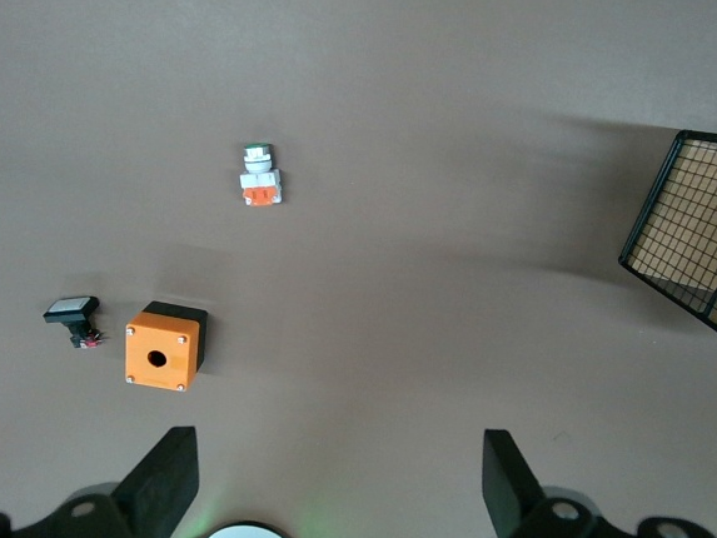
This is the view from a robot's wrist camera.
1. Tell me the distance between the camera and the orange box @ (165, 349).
Roughly 21.6 in
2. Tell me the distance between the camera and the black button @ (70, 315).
Roughly 22.6 in
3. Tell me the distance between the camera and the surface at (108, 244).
Roughly 22.5 in
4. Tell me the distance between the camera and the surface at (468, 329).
Roughly 23.5 in
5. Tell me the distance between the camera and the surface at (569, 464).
Roughly 26.2 in
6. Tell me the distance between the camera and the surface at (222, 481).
Roughly 27.3 in
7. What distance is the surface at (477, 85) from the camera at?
Roughly 19.6 in
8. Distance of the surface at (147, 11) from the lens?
Roughly 19.0 in
